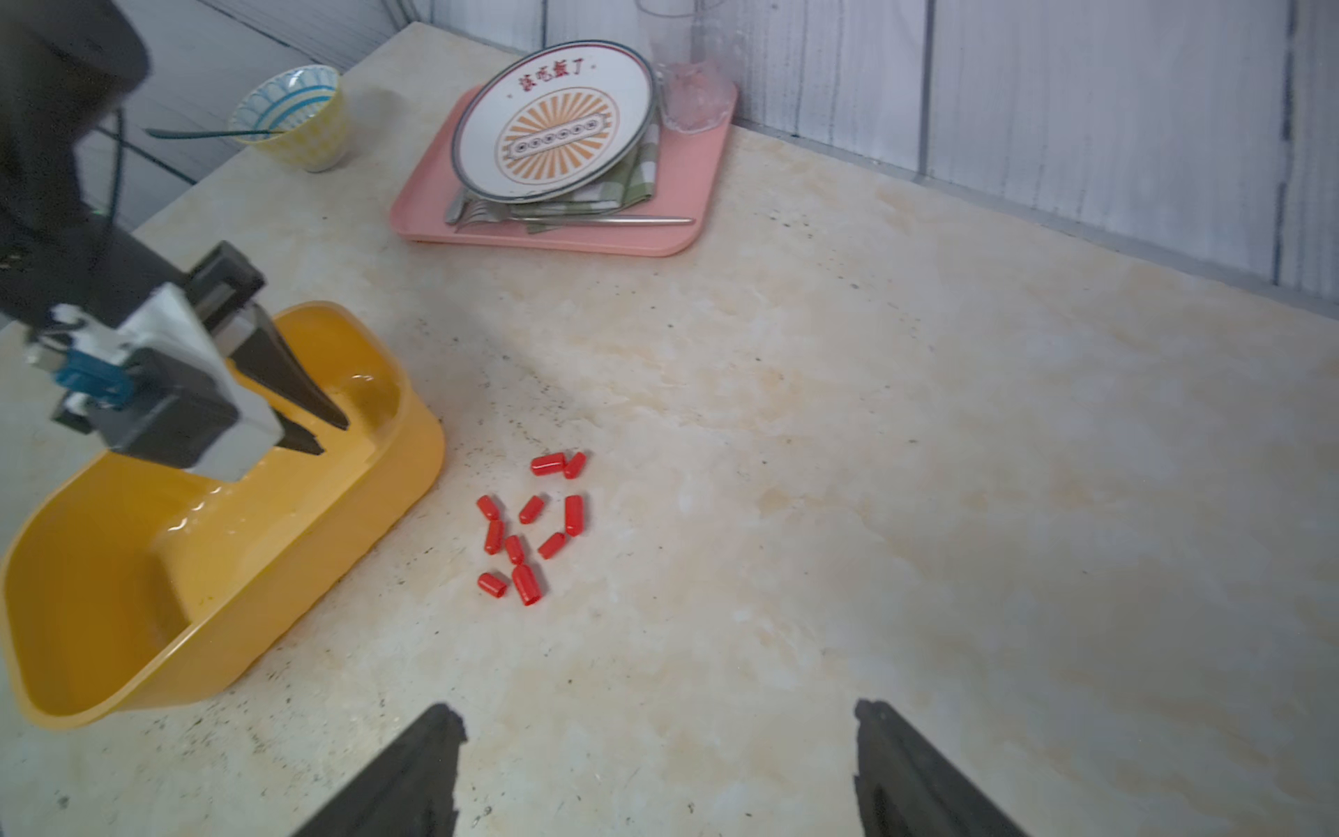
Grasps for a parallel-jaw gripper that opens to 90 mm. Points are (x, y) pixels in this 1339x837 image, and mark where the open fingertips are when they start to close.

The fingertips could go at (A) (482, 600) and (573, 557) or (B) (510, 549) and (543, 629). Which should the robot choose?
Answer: B

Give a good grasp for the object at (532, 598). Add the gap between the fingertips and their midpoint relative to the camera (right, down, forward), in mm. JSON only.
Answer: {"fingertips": [[511, 561], [547, 610]], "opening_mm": 39, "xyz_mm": [-81, 83, 288]}

